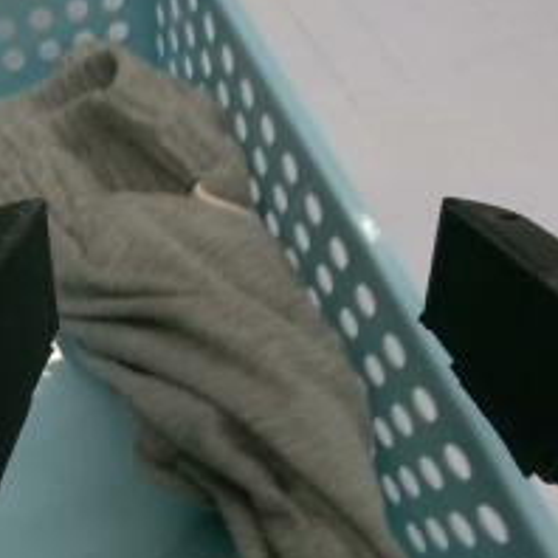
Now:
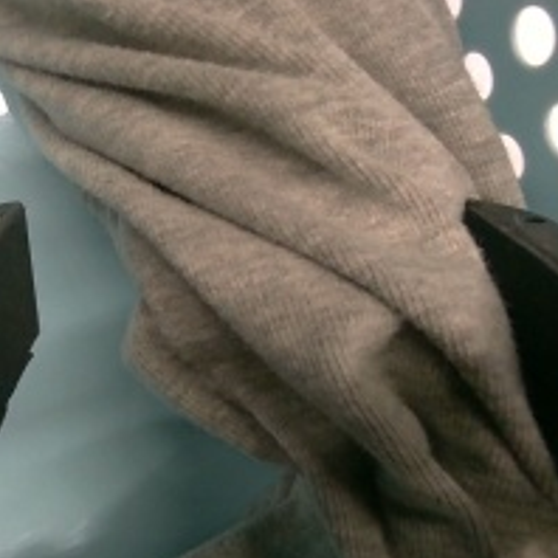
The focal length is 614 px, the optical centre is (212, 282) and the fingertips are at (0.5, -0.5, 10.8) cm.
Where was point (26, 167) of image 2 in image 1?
[72, 390]
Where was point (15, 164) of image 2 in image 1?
[66, 391]
